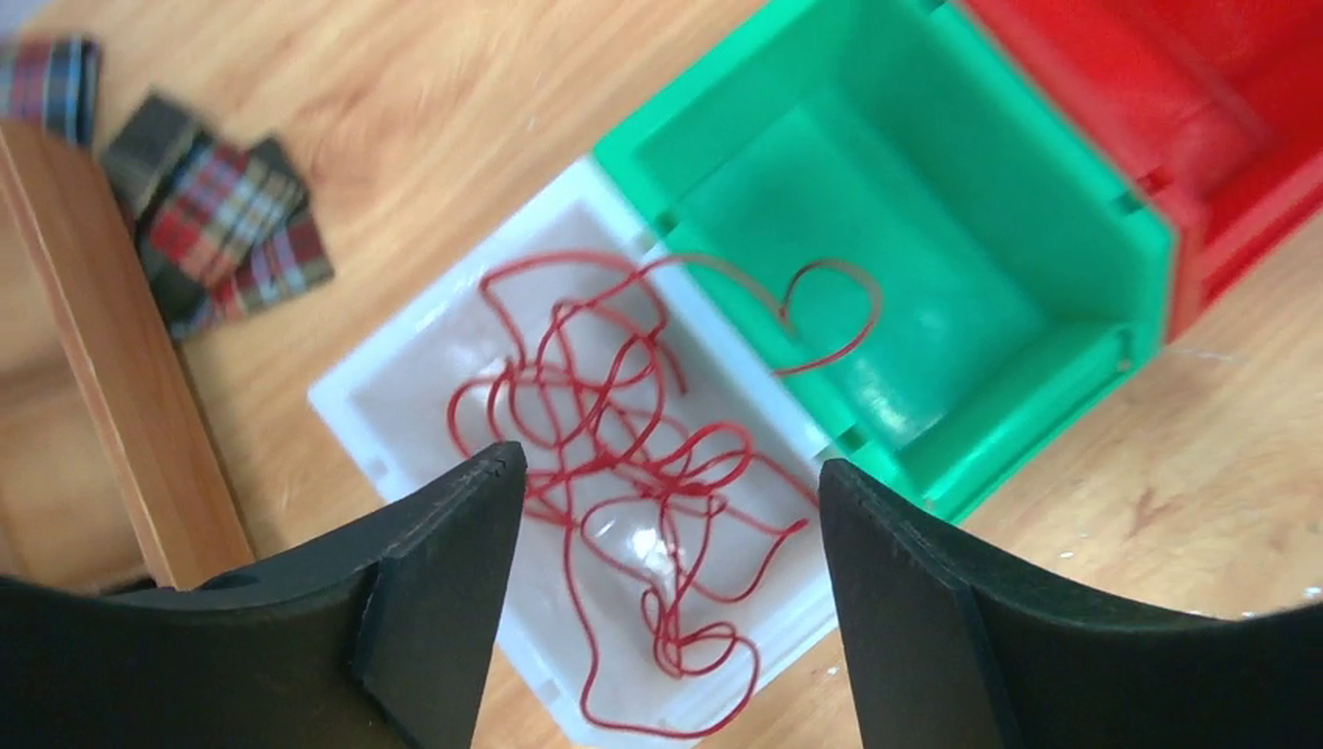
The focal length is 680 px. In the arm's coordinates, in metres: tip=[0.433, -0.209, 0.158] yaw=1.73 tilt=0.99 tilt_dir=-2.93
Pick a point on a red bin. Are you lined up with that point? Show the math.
Red bin: pixel (1183, 78)
Going straight down, the gripper lands at: (699, 462)
Error right in the image ≈ 0.203 m
Error up in the image ≈ 0.166 m
Image right, in the arm's axes = (cos(yaw), sin(yaw)) = (cos(1.73), sin(1.73)) = (-0.159, 0.987)
Image up, in the arm's axes = (-sin(yaw), cos(yaw)) = (-0.987, -0.159)
Move = error right · image right + error up · image up = 0.203 · (-0.159, 0.987) + 0.166 · (-0.987, -0.159) = (-0.196, 0.174) m
Target = tip + move = (0.433, -0.209) + (-0.196, 0.174) = (0.237, -0.035) m
Length of the move = √((-0.196)² + 0.174²) = 0.262 m
Lined up (within 0.02 m)? 0.262 ≥ 0.02, so no
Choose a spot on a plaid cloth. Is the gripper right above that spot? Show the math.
Plaid cloth: pixel (231, 198)
Going straight down, the gripper lands at: (699, 462)
Error right in the image ≈ -0.205 m
Error up in the image ≈ 0.109 m
Image right, in the arm's axes = (cos(yaw), sin(yaw)) = (cos(1.73), sin(1.73)) = (-0.159, 0.987)
Image up, in the arm's axes = (-sin(yaw), cos(yaw)) = (-0.987, -0.159)
Move = error right · image right + error up · image up = -0.205 · (-0.159, 0.987) + 0.109 · (-0.987, -0.159) = (-0.075, -0.220) m
Target = tip + move = (0.433, -0.209) + (-0.075, -0.220) = (0.358, -0.429) m
Length of the move = √((-0.075)² + (-0.220)²) = 0.232 m
Lined up (within 0.02 m)? 0.232 ≥ 0.02, so no
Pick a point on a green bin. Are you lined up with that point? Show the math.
Green bin: pixel (857, 141)
Going straight down, the gripper lands at: (699, 462)
Error right in the image ≈ 0.065 m
Error up in the image ≈ 0.138 m
Image right, in the arm's axes = (cos(yaw), sin(yaw)) = (cos(1.73), sin(1.73)) = (-0.159, 0.987)
Image up, in the arm's axes = (-sin(yaw), cos(yaw)) = (-0.987, -0.159)
Move = error right · image right + error up · image up = 0.065 · (-0.159, 0.987) + 0.138 · (-0.987, -0.159) = (-0.147, 0.042) m
Target = tip + move = (0.433, -0.209) + (-0.147, 0.042) = (0.286, -0.167) m
Length of the move = √((-0.147)² + 0.042²) = 0.153 m
Lined up (within 0.02 m)? 0.153 ≥ 0.02, so no
